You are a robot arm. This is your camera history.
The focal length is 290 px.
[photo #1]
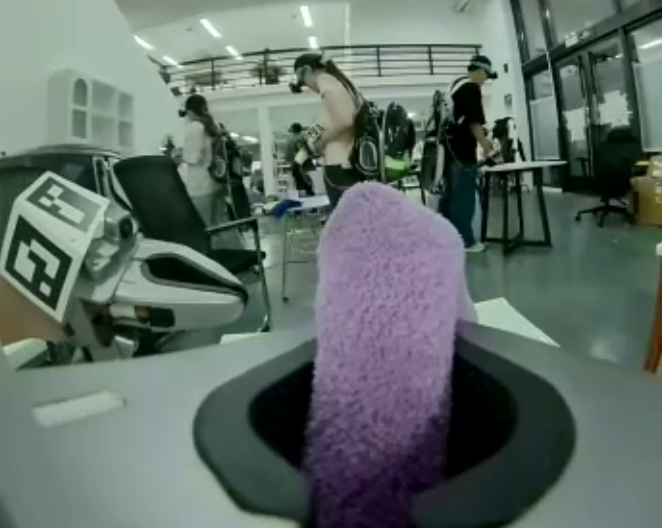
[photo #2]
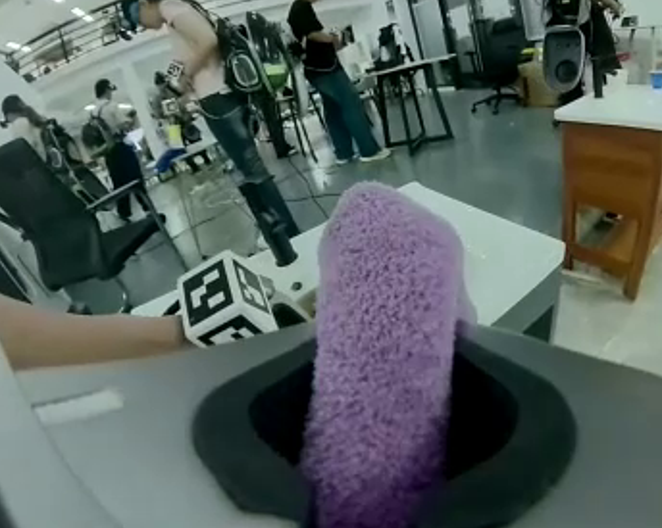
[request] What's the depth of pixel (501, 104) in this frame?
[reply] Pixel (501, 104) sits about 2.82 meters away.
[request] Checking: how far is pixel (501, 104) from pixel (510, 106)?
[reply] ~0.24 meters
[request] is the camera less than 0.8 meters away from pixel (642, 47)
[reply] No.
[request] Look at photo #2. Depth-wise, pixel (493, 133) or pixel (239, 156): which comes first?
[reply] Pixel (239, 156) is closer to the camera.
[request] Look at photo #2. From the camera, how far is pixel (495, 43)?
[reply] Looks like 2.43 meters.
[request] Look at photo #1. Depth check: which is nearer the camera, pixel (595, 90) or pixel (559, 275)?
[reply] I'd say pixel (559, 275).
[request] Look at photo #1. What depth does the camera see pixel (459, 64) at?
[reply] Depth: 5.11 meters.
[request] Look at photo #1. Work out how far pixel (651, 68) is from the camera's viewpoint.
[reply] Approximately 1.74 meters.
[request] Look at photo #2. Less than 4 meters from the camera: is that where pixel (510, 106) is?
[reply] Yes.
